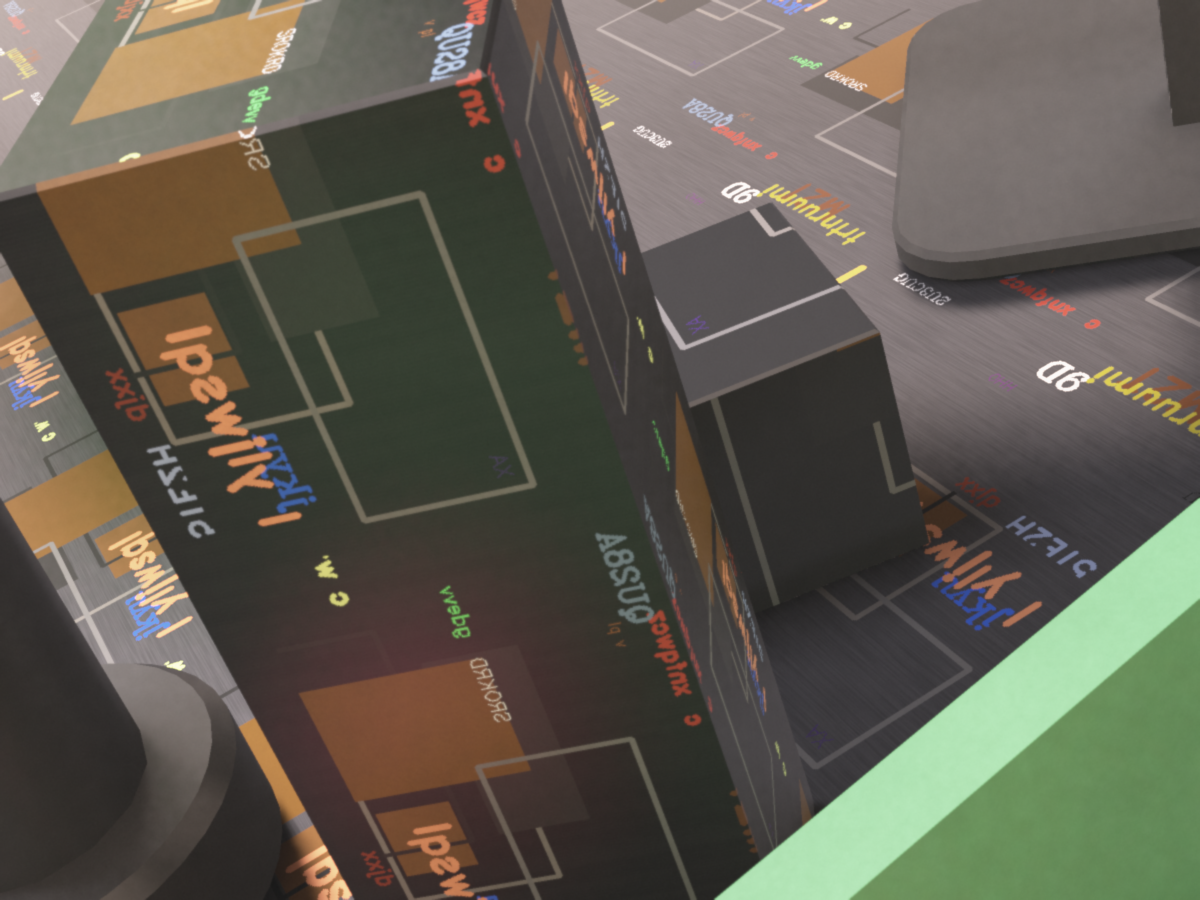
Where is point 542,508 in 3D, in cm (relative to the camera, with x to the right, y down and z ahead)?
(-0.8, 0.8, 25.6)

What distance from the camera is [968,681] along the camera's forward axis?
401mm

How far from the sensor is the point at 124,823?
1.274 feet

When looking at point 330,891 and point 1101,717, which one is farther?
point 330,891

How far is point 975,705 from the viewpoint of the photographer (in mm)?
229

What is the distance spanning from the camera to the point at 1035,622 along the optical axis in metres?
0.41

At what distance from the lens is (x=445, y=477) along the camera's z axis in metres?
0.25

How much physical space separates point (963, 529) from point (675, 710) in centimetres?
18.1

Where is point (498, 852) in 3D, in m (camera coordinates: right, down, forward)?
(-0.016, 0.065, 0.298)

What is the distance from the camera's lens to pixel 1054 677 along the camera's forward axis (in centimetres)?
22.9

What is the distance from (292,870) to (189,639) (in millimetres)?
101

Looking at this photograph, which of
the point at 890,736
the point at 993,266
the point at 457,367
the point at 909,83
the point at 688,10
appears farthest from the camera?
the point at 688,10

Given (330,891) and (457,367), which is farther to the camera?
(330,891)

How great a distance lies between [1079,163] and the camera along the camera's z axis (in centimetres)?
54.1

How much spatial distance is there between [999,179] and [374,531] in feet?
1.10

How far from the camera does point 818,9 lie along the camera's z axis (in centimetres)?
70.5

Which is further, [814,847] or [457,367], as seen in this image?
[457,367]

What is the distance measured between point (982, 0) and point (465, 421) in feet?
1.49

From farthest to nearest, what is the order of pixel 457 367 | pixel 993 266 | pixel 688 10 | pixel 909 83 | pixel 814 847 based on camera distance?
pixel 688 10 > pixel 909 83 > pixel 993 266 > pixel 457 367 > pixel 814 847

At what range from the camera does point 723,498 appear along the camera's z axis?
41.8 cm

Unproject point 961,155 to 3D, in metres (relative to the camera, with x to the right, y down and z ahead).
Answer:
(0.111, -0.090, 0.564)

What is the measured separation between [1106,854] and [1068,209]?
314 millimetres

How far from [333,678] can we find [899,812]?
95 millimetres
